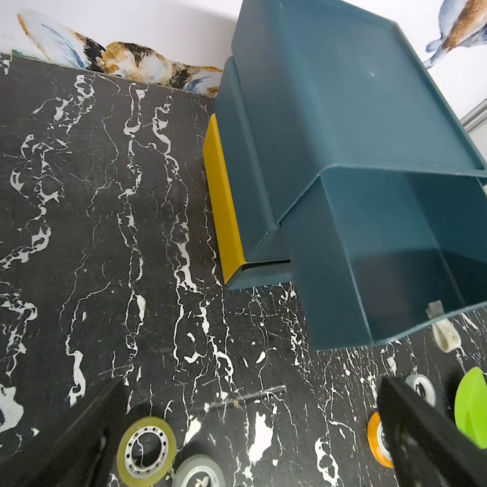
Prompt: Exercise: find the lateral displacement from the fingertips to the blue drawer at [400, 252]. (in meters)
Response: Right by 0.138 m.

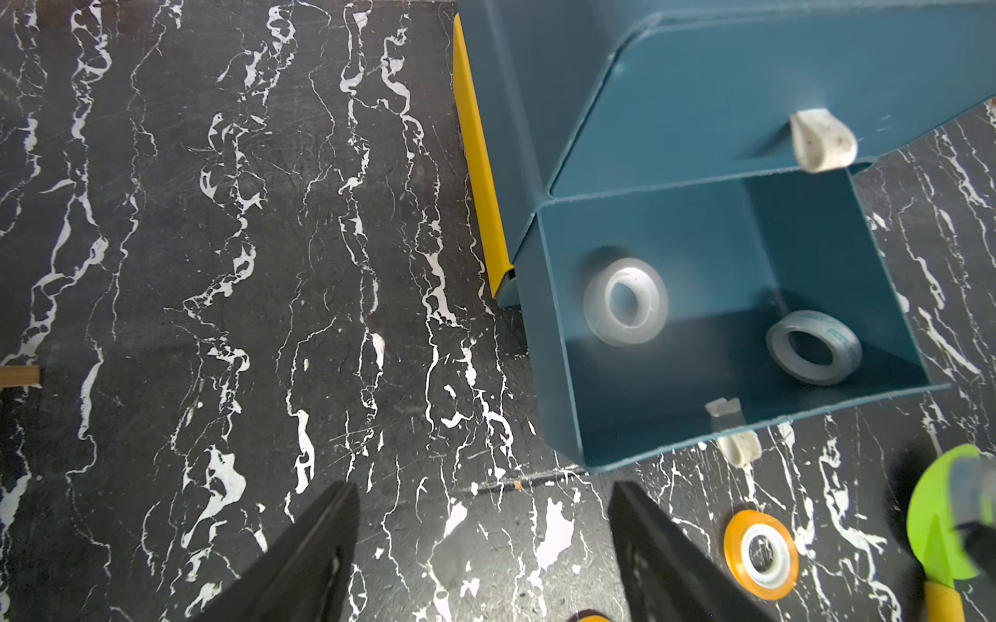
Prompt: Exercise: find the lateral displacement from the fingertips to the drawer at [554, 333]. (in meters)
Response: Right by 0.030 m.

